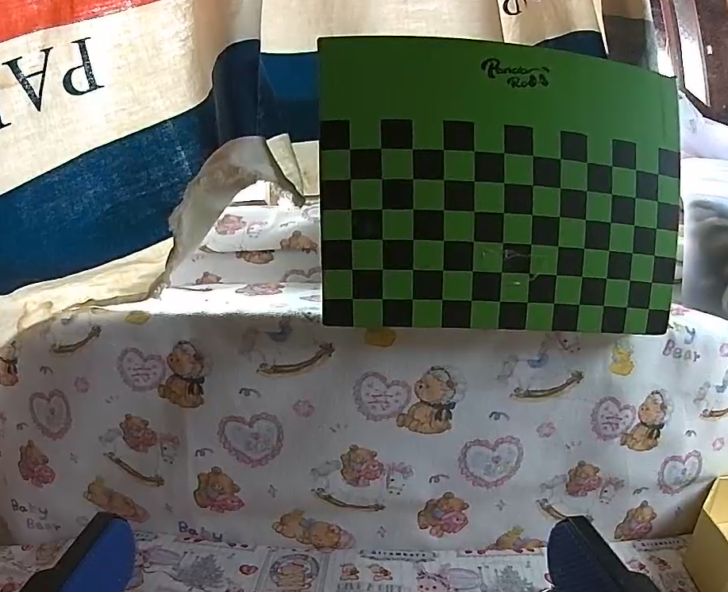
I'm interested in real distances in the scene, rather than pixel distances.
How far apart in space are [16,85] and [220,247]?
191 mm

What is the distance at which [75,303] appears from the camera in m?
0.26

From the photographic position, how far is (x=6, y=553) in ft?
0.77

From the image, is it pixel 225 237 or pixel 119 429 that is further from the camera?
pixel 225 237

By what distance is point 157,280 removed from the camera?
248 millimetres

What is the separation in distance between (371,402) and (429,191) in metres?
0.11

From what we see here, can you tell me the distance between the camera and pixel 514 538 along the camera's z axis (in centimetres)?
26.0

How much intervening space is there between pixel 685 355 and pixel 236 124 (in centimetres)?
26.8

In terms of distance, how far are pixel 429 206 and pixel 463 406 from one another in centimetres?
10.6

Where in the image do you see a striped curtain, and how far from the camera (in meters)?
[22, 44], 0.178 meters

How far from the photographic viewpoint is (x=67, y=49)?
20.2 cm

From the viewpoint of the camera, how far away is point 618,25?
24.1 centimetres

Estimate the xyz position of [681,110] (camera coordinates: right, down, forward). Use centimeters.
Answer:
(34.2, -21.6, 42.1)

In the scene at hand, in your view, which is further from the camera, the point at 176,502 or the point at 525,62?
the point at 176,502

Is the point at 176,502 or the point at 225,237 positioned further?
the point at 225,237

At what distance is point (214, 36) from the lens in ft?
0.70

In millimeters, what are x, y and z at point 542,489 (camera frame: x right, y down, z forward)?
(106, 109, 254)

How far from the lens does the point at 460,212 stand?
20.7cm
